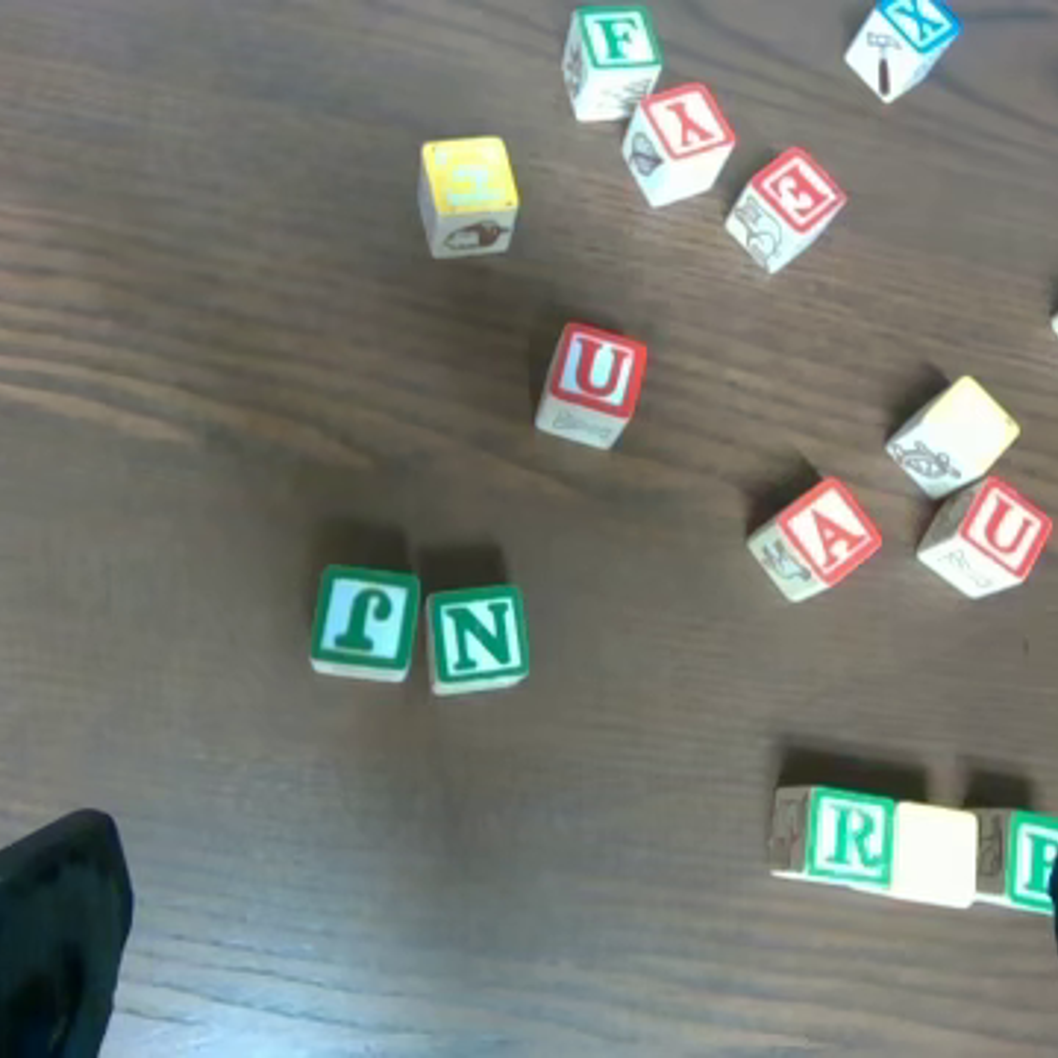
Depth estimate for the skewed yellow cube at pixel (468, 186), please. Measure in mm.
Around 341 millimeters.

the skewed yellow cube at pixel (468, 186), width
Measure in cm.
Around 3.5 centimeters.

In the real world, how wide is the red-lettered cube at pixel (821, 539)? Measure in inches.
Around 1.5 inches.

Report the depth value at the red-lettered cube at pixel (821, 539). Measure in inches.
Around 13.0 inches.

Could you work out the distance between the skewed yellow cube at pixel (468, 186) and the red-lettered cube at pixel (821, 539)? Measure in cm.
Around 17.7 centimeters.

